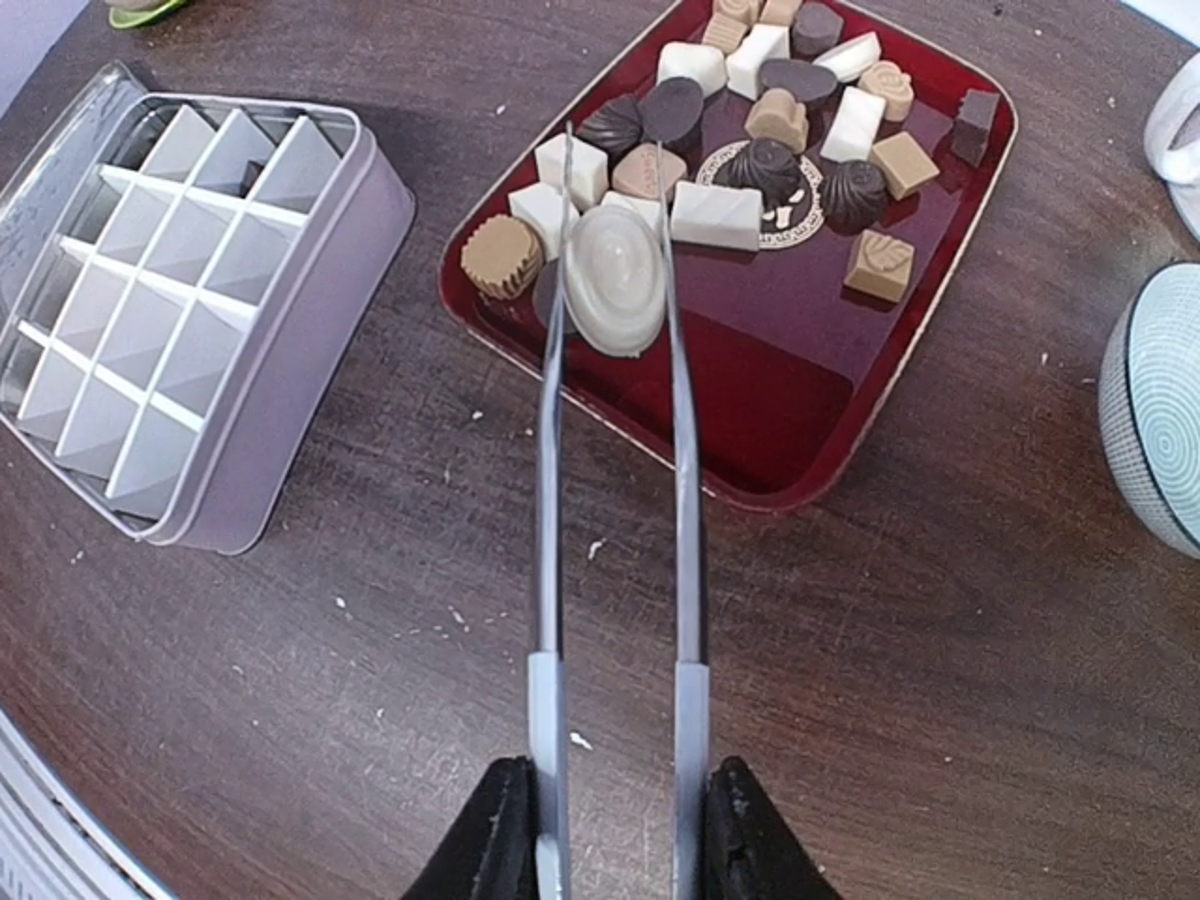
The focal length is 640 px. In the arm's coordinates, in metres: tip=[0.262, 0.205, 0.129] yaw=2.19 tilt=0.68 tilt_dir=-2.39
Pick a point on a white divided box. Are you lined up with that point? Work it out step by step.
White divided box: at (135, 327)
Where the gripper would land if lowered vertically: (656, 692)
Error right in the picture ≈ -0.217 m
Error up in the picture ≈ 0.139 m
Picture right, in the arm's axes = (cos(yaw), sin(yaw)) = (cos(2.19), sin(2.19)) = (-0.580, 0.814)
Picture up, in the arm's axes = (-sin(yaw), cos(yaw)) = (-0.814, -0.580)
Move = error right × picture right + error up × picture up = -0.217 × (-0.580, 0.814) + 0.139 × (-0.814, -0.580) = (0.013, -0.257) m
Goal = tip + move = (0.262, 0.205) + (0.013, -0.257) = (0.275, -0.052) m
Distance to move = √(0.013² + (-0.257)²) = 0.257 m
Lined up (within 0.02 m)? 0.257 ≥ 0.02, so no
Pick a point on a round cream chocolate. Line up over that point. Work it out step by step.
Round cream chocolate: at (614, 254)
Where the gripper would land if lowered vertically: (656, 692)
Error right in the picture ≈ -0.001 m
Error up in the picture ≈ 0.107 m
Picture right, in the arm's axes = (cos(yaw), sin(yaw)) = (cos(2.19), sin(2.19)) = (-0.580, 0.814)
Picture up, in the arm's axes = (-sin(yaw), cos(yaw)) = (-0.814, -0.580)
Move = error right × picture right + error up × picture up = -0.001 × (-0.580, 0.814) + 0.107 × (-0.814, -0.580) = (-0.087, -0.063) m
Goal = tip + move = (0.262, 0.205) + (-0.087, -0.063) = (0.175, 0.142) m
Distance to move = √((-0.087)² + (-0.063)²) = 0.107 m
Lined up already (within 0.02 m)? 0.107 ≥ 0.02, so no
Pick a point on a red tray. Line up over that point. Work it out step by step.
Red tray: at (797, 360)
Where the gripper would land if lowered vertically: (656, 692)
Error right in the picture ≈ 0.056 m
Error up in the picture ≈ 0.117 m
Picture right, in the arm's axes = (cos(yaw), sin(yaw)) = (cos(2.19), sin(2.19)) = (-0.580, 0.814)
Picture up, in the arm's axes = (-sin(yaw), cos(yaw)) = (-0.814, -0.580)
Move = error right × picture right + error up × picture up = 0.056 × (-0.580, 0.814) + 0.117 × (-0.814, -0.580) = (-0.128, -0.022) m
Goal = tip + move = (0.262, 0.205) + (-0.128, -0.022) = (0.134, 0.183) m
Distance to move = √((-0.128)² + (-0.022)²) = 0.130 m
Lined up already (within 0.02 m)? 0.130 ≥ 0.02, so no
